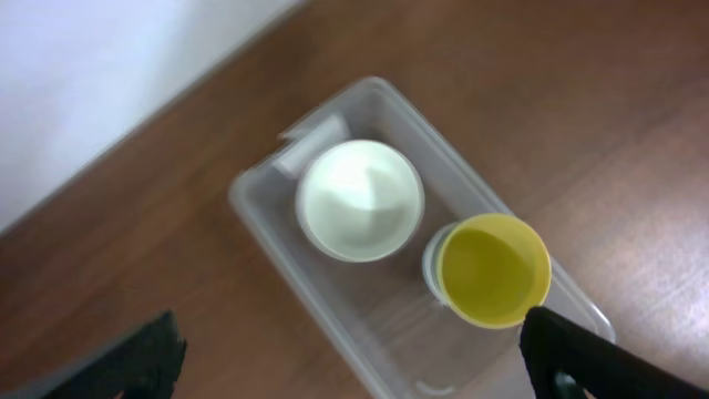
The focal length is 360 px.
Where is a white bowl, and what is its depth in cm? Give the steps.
Position in the image: (360, 188)
Edge pixels: (329, 255), (391, 148)
Size in pixels = sqrt((391 - 329)^2 + (255 - 148)^2) = 124 px
Real size ≈ 12.3 cm
Distance from the camera = focal length * real size / size in pixels = 360 * 12.3 / 124 = 35.7 cm
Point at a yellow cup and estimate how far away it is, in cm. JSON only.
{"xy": [493, 262], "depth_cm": 27.9}
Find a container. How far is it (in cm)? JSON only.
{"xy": [419, 355], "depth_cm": 39.1}
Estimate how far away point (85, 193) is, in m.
0.473
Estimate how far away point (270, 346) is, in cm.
41.0
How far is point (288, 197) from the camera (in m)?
0.436
